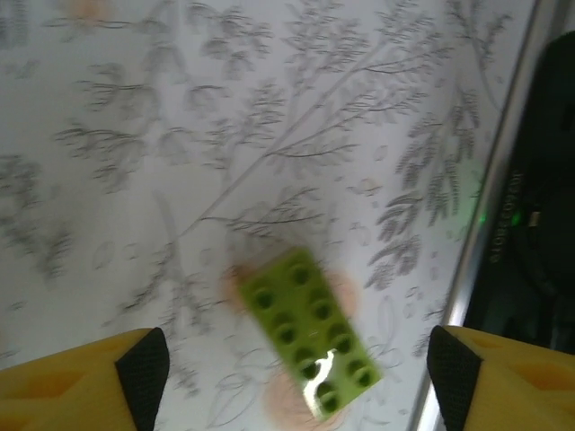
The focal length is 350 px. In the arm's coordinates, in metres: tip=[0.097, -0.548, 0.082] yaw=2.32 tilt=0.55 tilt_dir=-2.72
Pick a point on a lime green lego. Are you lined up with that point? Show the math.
Lime green lego: at (292, 303)
Where the gripper would land: (276, 312)
Error right in the picture ≈ 0.006 m
Error up in the picture ≈ 0.004 m
Picture right, in the arm's axes = (cos(yaw), sin(yaw)) = (cos(2.32), sin(2.32)) = (-0.681, 0.732)
Picture up, in the arm's axes = (-sin(yaw), cos(yaw)) = (-0.732, -0.681)
Move = error right × picture right + error up × picture up = 0.006 × (-0.681, 0.732) + 0.004 × (-0.732, -0.681) = (-0.007, 0.002) m
Goal = tip + move = (0.097, -0.548) + (-0.007, 0.002) = (0.090, -0.546) m
Distance to move = √((-0.007)² + 0.002²) = 0.007 m
Lined up (within 0.02 m)? 0.007 < 0.02, so yes
